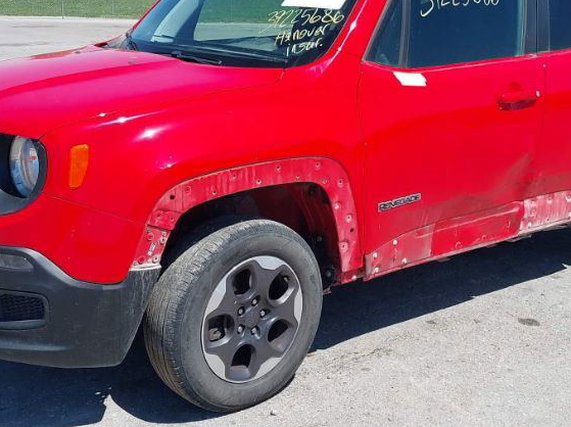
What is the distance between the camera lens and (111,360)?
10.9 feet

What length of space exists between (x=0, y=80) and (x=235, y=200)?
3.73ft

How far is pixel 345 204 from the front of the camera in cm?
372

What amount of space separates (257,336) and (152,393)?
1.89 feet

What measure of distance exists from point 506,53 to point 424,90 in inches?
26.0

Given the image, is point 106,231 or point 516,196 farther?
point 516,196

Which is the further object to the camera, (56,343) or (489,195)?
(489,195)

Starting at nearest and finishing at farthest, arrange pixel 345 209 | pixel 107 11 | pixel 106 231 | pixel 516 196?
pixel 106 231 < pixel 345 209 < pixel 516 196 < pixel 107 11

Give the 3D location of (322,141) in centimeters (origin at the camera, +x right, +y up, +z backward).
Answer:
(15, 29, -357)

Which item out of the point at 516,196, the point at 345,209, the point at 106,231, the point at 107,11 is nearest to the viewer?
the point at 106,231

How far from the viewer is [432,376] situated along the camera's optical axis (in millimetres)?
4022

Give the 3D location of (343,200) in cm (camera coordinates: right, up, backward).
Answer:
(24, 5, -370)

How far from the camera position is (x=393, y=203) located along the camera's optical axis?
12.8 feet

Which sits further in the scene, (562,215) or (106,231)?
(562,215)

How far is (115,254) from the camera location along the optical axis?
125 inches

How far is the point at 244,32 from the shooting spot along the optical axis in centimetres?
417

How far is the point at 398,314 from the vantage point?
4737mm

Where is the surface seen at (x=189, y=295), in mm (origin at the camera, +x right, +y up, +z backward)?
(-358, -305, -3307)

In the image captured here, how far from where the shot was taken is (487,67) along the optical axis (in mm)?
4187

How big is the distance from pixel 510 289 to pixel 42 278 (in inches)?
117

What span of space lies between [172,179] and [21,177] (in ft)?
1.87

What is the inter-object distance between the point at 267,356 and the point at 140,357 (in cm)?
79

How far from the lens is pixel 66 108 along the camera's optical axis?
127 inches
